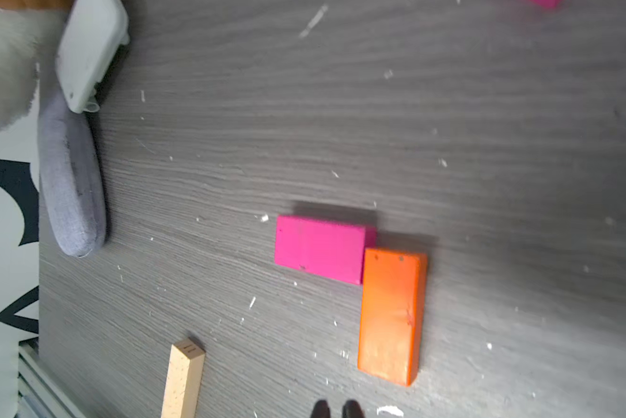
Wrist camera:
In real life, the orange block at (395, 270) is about 2.4 inches long.
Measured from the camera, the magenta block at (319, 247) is 7.0 inches away.
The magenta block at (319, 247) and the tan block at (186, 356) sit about 6.1 inches from each other.
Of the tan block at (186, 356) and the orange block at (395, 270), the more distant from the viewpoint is the tan block.
